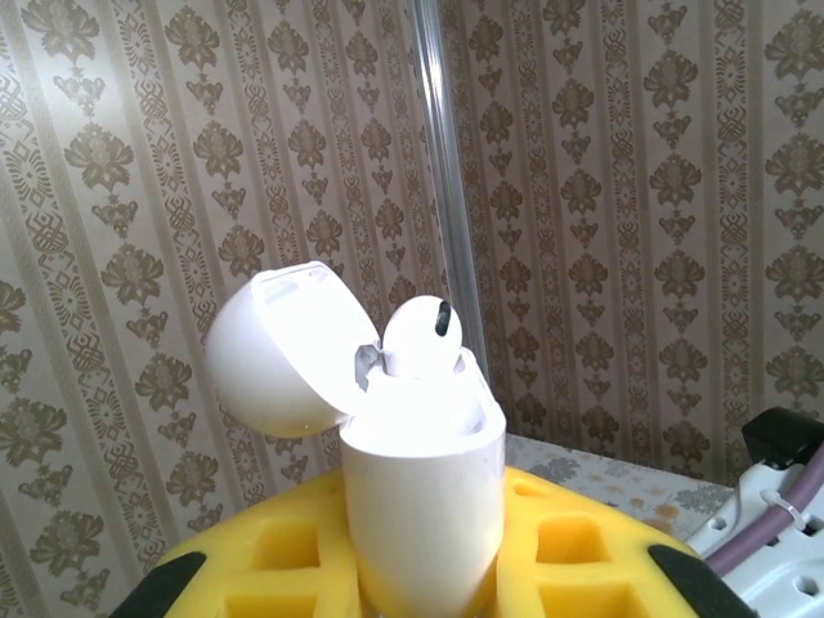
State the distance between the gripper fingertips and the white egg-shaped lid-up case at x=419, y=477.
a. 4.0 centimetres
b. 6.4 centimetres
a.

